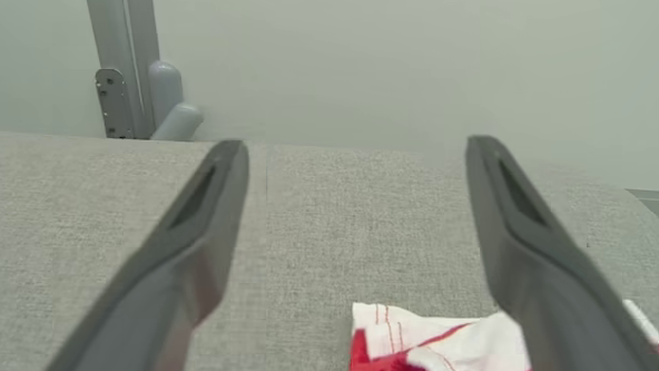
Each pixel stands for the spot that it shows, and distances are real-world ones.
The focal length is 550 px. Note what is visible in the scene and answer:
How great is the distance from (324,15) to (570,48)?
25.4 centimetres

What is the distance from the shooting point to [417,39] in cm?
53.6

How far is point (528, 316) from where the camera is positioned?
0.270 feet

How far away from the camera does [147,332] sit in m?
0.074

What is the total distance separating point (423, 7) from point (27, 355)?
0.418m

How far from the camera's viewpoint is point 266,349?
0.276 m

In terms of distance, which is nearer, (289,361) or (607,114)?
(289,361)

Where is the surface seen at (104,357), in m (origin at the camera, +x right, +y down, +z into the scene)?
(-0.027, 0.021, 0.070)

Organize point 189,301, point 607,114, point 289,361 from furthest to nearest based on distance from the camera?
point 607,114 > point 289,361 > point 189,301

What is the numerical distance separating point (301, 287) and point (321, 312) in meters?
0.017

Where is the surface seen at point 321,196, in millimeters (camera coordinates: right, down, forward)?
(-5, 6, 355)

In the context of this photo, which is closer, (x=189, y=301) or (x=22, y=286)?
(x=189, y=301)

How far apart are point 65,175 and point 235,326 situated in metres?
0.154

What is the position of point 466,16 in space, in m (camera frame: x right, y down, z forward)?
(0.134, -0.164, 0.515)

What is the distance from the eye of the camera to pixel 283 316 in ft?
0.948

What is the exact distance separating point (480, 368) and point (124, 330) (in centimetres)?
19.9

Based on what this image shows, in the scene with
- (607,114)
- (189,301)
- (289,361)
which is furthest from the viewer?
(607,114)

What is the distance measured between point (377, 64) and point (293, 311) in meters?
0.339

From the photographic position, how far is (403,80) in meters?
0.578

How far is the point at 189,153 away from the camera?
377 mm

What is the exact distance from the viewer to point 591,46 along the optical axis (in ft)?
1.771

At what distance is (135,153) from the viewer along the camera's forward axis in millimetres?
369
